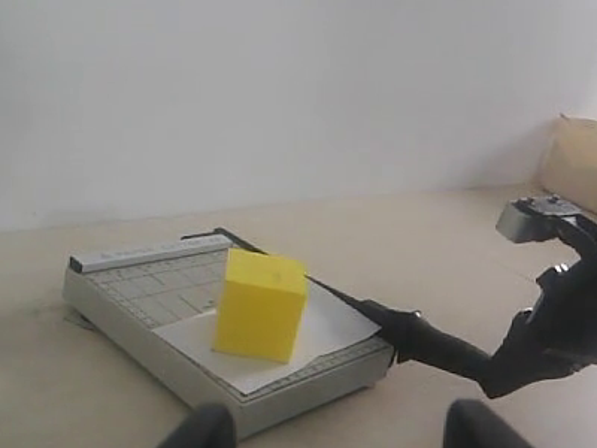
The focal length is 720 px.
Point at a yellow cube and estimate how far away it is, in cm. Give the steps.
Location: (261, 305)
Opposite edges: (253, 356), (270, 256)
Span in the image = √((270 - 253)² + (356 - 256)²) = 101 px
Actual span ≈ 7.9 cm
Distance = focal length · actual span / span in the image = 720 · 7.9 / 101 = 56.3 cm
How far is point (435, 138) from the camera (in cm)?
115.9
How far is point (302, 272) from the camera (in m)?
0.557
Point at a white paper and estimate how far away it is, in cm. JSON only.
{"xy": [332, 324], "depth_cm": 62.0}
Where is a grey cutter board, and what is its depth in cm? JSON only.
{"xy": [136, 284], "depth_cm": 59.8}
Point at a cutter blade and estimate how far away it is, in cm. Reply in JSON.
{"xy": [433, 345], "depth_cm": 59.1}
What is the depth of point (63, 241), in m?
0.715
